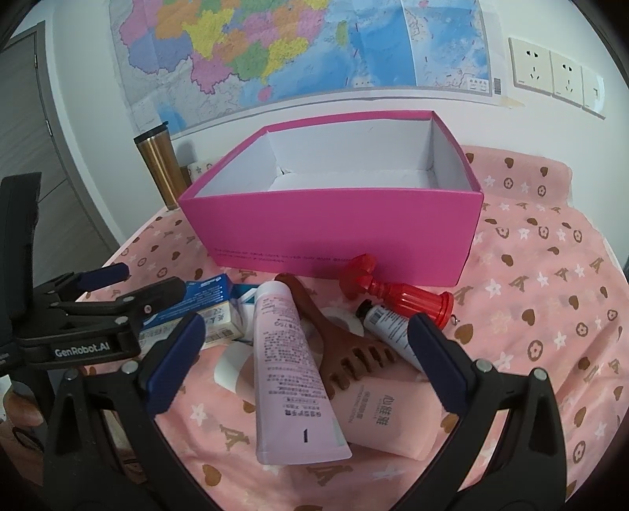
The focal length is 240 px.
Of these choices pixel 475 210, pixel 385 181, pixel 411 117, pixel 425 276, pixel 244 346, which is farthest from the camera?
pixel 385 181

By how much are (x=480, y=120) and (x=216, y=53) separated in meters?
0.51

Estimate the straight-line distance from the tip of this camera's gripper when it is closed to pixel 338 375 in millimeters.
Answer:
52

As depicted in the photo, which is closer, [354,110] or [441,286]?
[441,286]

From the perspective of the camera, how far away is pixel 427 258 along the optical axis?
184 mm

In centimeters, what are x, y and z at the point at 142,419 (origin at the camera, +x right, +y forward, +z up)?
(-4.4, 4.2, -4.7)

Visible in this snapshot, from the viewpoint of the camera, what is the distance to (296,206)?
190 mm

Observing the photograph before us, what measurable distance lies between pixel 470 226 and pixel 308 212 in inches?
4.99

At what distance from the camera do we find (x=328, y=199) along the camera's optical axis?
17.5 centimetres

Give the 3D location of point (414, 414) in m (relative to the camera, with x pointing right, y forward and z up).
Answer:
(0.073, 0.120, -0.112)

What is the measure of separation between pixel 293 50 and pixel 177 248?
392 millimetres

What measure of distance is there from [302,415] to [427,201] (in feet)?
0.50

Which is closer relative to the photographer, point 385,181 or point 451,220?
point 451,220

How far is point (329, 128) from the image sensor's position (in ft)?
1.18

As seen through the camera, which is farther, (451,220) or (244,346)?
(244,346)

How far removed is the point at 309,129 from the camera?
370 mm

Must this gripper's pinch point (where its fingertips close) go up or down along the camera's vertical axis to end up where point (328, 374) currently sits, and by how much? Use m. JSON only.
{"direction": "down", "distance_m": 0.046}

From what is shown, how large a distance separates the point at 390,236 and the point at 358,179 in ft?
0.72

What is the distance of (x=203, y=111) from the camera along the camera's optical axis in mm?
460

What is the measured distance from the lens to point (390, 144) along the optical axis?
0.34 metres

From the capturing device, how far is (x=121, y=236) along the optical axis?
3.834ft

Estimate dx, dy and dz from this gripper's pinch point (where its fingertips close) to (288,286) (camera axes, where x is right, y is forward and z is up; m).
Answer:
(-0.016, 0.097, 0.000)

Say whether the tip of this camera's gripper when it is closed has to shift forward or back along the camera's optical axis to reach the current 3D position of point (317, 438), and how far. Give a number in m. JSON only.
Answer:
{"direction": "back", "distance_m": 0.038}

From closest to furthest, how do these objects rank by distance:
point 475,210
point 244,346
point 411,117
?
1. point 475,210
2. point 244,346
3. point 411,117

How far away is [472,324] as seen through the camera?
0.16 m

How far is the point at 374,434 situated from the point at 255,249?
20.2 cm

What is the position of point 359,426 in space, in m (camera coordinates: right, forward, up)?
(0.035, 0.119, -0.113)
